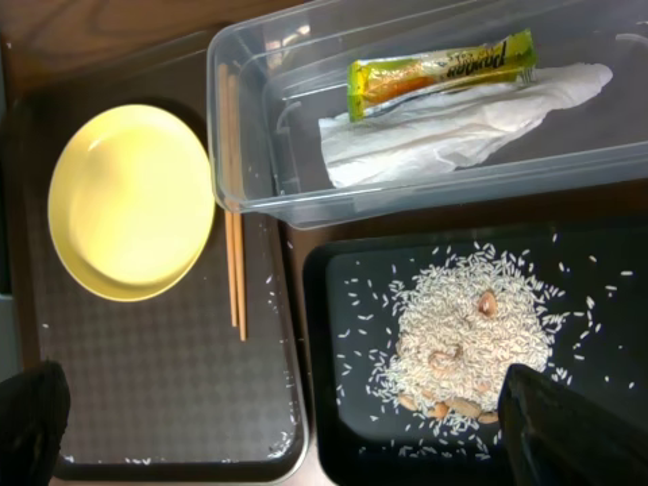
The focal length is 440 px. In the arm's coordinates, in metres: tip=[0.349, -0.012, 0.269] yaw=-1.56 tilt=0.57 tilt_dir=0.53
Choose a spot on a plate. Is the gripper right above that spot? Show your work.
Plate: at (130, 195)
Going straight down, the gripper lands at: (382, 304)
Error right in the picture ≈ -0.241 m
Error up in the picture ≈ 0.100 m
Picture right, in the arm's axes = (cos(yaw), sin(yaw)) = (cos(-1.56), sin(-1.56)) = (0.011, -1.000)
Picture up, in the arm's axes = (-sin(yaw), cos(yaw)) = (1.000, 0.011)
Move = error right · picture right + error up · picture up = -0.241 · (0.011, -1.000) + 0.100 · (1.000, 0.011) = (0.097, 0.242) m
New position = tip + move = (0.349, -0.012) + (0.097, 0.242) = (0.446, 0.230) m
Distance to move = √(0.097² + 0.242²) = 0.261 m
Lined up (within 0.02 m)? 0.261 ≥ 0.02, so no
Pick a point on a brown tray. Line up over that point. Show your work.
Brown tray: at (188, 413)
Going straight down, the gripper lands at: (382, 304)
Error right in the picture ≈ -0.176 m
Error up in the picture ≈ -0.107 m
Picture right, in the arm's axes = (cos(yaw), sin(yaw)) = (cos(-1.56), sin(-1.56)) = (0.011, -1.000)
Picture up, in the arm's axes = (-sin(yaw), cos(yaw)) = (1.000, 0.011)
Move = error right · picture right + error up · picture up = -0.176 · (0.011, -1.000) + (-0.107) · (1.000, 0.011) = (-0.109, 0.175) m
New position = tip + move = (0.349, -0.012) + (-0.109, 0.175) = (0.240, 0.163) m
Distance to move = √((-0.109)² + 0.175²) = 0.206 m
Lined up before moving (within 0.02 m)? 0.206 ≥ 0.02, so no
